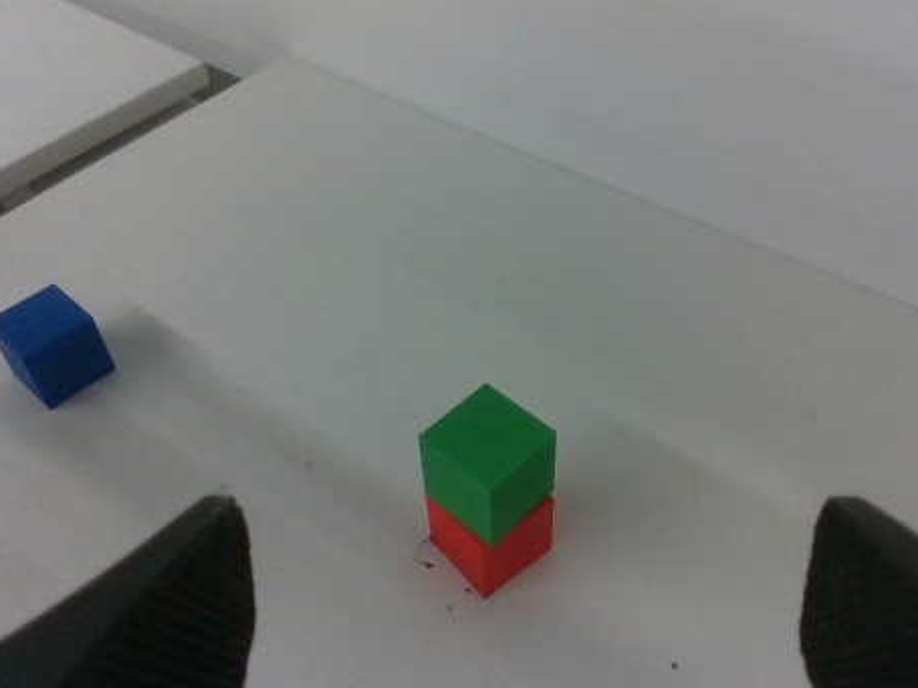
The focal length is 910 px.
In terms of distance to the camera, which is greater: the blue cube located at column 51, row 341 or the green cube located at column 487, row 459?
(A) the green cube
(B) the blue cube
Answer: (B)
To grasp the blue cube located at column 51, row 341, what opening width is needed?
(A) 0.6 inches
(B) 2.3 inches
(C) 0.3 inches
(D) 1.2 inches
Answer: (B)
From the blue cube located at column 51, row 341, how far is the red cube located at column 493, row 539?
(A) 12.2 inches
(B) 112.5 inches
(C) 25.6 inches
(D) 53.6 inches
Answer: (A)
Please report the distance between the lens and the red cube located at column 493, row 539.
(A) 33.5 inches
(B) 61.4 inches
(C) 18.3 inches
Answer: (C)
